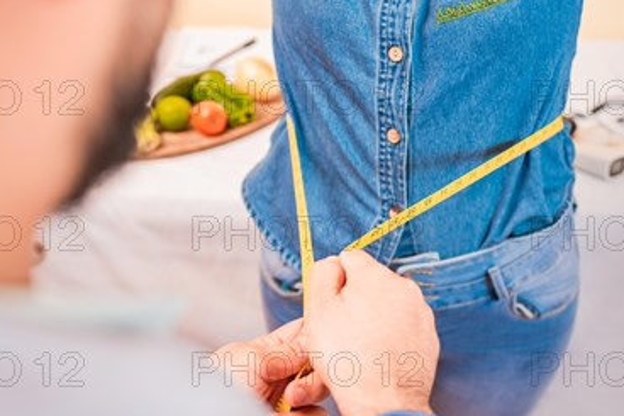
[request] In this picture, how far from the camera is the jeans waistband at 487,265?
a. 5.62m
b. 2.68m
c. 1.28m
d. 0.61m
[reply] c.
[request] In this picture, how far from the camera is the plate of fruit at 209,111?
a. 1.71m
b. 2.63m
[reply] a.
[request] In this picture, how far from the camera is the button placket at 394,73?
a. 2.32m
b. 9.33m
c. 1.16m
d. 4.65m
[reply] c.
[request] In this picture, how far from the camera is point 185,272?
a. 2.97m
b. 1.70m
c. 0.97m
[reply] b.
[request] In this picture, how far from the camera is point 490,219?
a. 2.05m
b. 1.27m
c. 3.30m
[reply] b.
